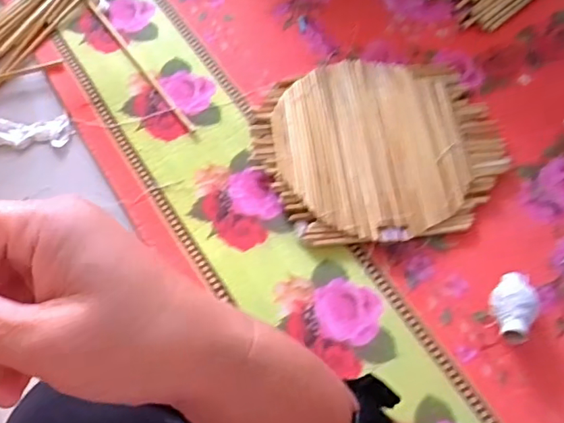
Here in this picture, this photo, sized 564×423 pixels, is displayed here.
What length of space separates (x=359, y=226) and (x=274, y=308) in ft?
0.597

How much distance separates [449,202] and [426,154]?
3.53 inches

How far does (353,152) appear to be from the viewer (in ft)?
2.818

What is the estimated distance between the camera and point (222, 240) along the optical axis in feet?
2.577

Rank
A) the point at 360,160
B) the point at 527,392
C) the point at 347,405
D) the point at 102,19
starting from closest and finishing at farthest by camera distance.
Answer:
the point at 347,405
the point at 527,392
the point at 360,160
the point at 102,19

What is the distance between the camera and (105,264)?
17.8cm

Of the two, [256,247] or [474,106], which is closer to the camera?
[256,247]

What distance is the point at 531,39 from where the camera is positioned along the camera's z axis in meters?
1.013

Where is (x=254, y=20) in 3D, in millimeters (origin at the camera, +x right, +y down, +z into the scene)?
(-55, -372, 988)

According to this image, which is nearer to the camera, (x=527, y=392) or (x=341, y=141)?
(x=527, y=392)

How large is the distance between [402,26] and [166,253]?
2.105 ft

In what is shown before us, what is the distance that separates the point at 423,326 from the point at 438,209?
0.182 metres

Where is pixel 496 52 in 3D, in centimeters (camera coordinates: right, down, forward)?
(41.5, -31.3, 104.6)

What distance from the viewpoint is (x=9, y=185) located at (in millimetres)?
799

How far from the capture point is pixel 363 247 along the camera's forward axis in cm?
81.3

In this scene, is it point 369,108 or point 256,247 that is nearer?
point 256,247

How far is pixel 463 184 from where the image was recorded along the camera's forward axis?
0.853 metres

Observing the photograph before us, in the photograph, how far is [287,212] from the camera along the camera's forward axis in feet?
2.688

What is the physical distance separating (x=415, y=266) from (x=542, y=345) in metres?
0.200

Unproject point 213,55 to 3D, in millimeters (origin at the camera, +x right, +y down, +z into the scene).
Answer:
(-129, -294, 955)

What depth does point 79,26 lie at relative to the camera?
928 millimetres

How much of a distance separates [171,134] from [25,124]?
9.81 inches

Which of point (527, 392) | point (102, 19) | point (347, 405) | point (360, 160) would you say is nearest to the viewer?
point (347, 405)
